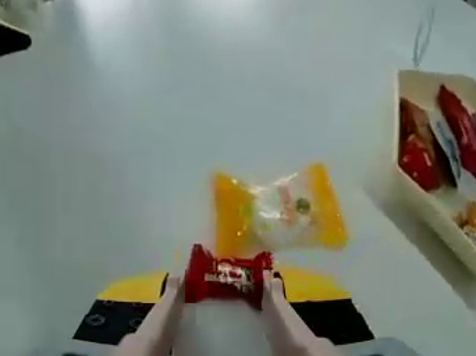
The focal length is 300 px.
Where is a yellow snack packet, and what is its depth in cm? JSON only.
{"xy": [291, 212], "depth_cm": 15.2}
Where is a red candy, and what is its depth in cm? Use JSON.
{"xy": [233, 277], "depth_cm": 13.2}
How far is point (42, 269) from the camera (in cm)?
13.8
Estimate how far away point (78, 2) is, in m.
0.413
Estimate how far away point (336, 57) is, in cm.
28.7
